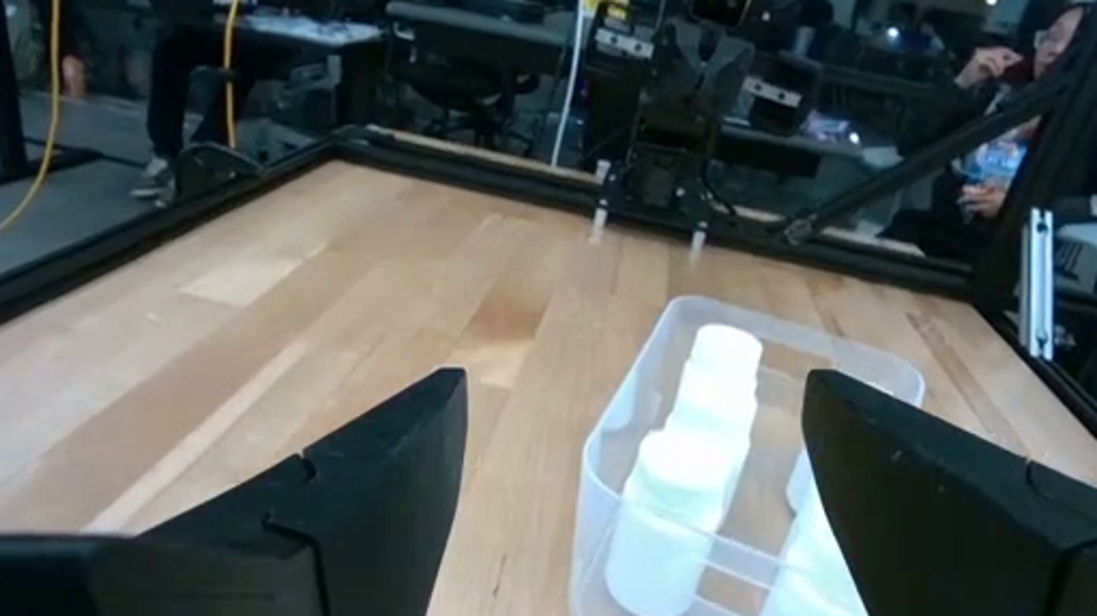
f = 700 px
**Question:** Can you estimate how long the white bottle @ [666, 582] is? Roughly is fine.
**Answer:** 3in end to end.

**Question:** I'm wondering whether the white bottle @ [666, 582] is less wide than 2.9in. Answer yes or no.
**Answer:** yes

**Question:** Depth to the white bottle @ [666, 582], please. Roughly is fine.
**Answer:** 10in.

